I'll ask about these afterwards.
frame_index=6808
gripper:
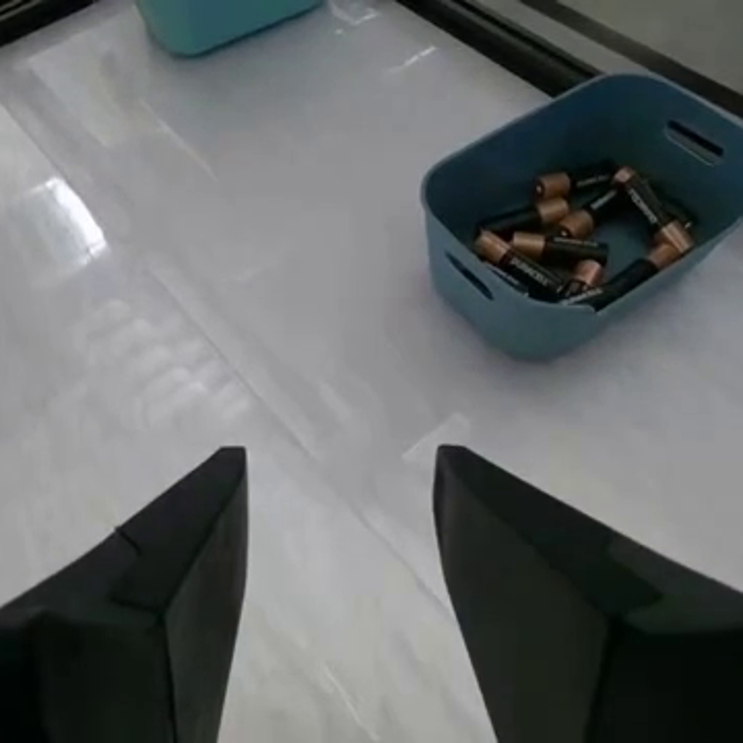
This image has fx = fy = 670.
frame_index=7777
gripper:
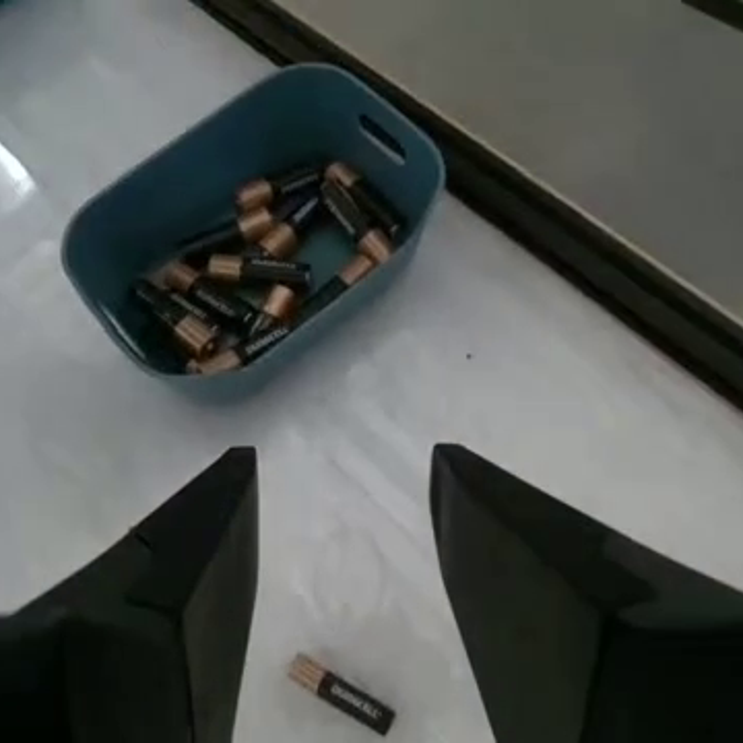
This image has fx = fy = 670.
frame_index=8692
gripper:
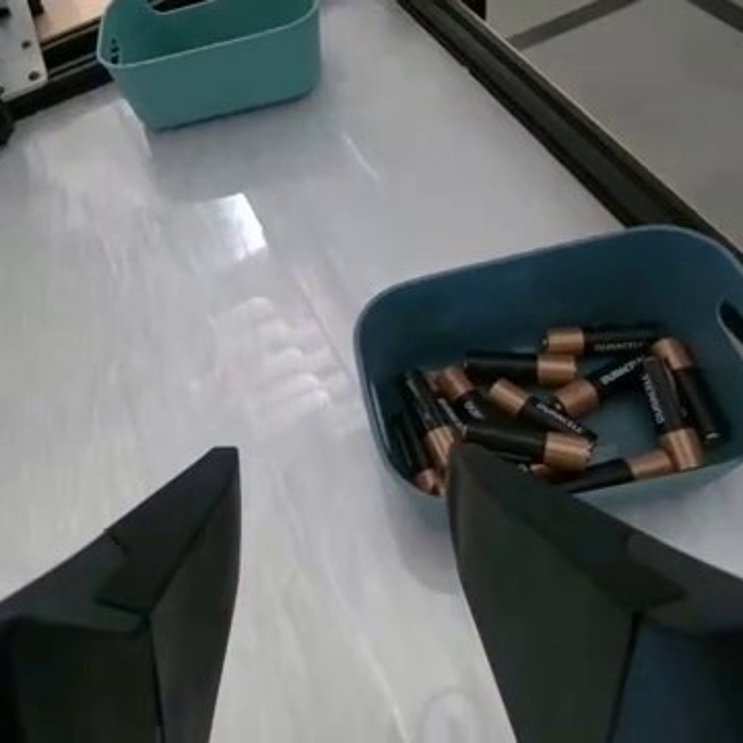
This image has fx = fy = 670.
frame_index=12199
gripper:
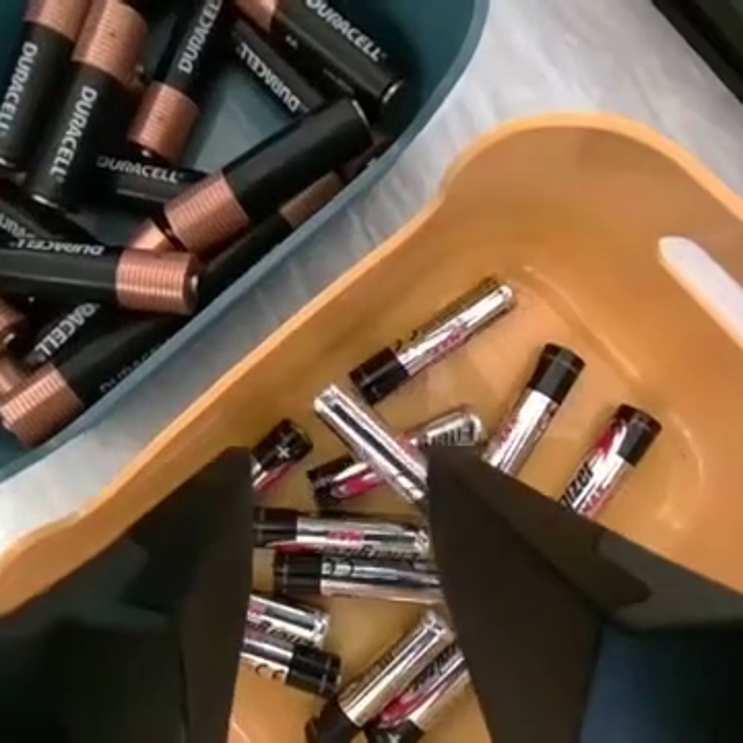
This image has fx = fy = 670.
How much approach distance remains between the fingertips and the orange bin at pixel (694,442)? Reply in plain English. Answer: The approach depth from the fingertips to the orange bin at pixel (694,442) is about 3.4 cm.
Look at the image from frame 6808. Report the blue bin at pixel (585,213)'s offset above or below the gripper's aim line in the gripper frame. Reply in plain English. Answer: The gripper-frame vertical offset from the gripper line to the blue bin at pixel (585,213) comes out to 1.0 cm up.
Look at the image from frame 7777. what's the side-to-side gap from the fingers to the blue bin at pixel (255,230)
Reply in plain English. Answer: For the fingers to line up with the blue bin at pixel (255,230), the hand should shift 2.4 cm left.
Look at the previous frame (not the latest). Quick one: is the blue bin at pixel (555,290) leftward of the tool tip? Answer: Nope.
